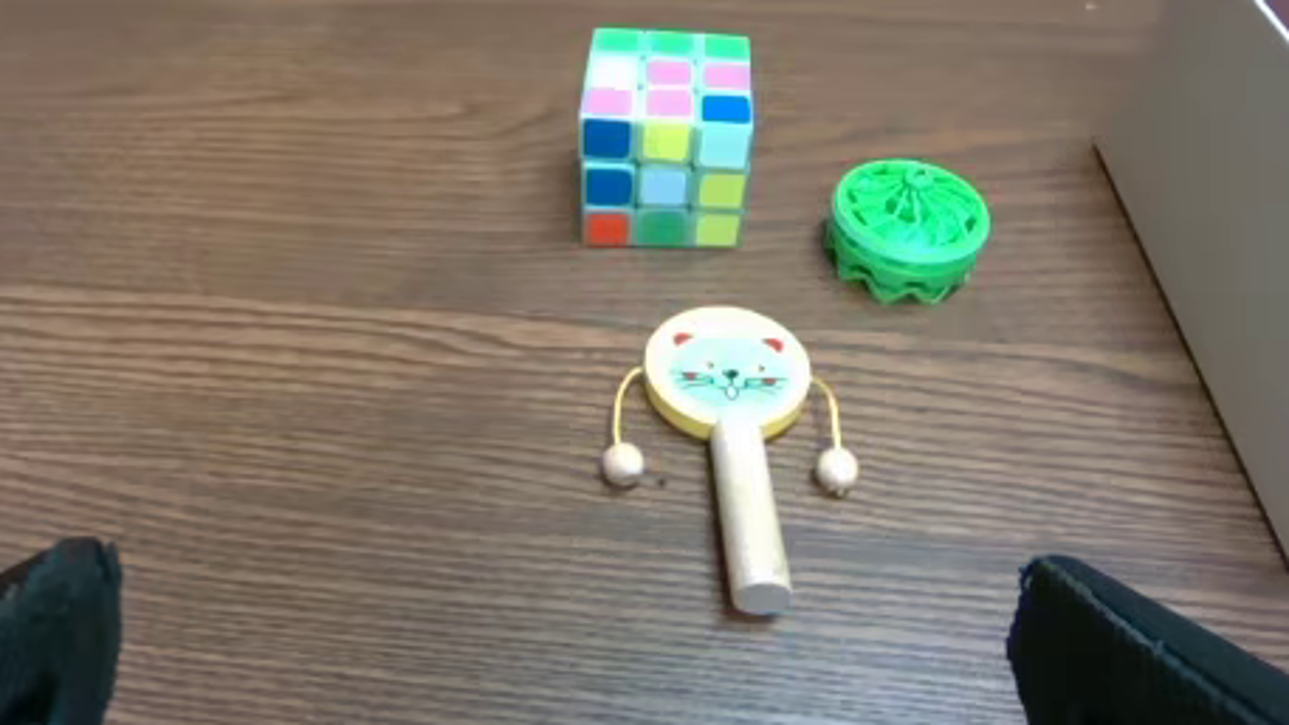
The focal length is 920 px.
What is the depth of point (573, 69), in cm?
41.7
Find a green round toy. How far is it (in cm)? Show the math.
Pixel: (912, 215)
Endpoints: (836, 196), (972, 264)
Span in pixels = √((972 - 836)² + (264 - 196)²) = 152 px
Physical span ≈ 5.0 cm
Distance from the camera = focal length · physical span / span in pixels = 920 · 5.0 / 152 = 30.3 cm
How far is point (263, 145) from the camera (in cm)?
37.9
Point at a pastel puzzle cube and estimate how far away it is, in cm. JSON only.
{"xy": [667, 117], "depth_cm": 29.6}
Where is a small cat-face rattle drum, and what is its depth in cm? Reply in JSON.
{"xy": [729, 376], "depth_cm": 27.9}
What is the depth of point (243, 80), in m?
0.41
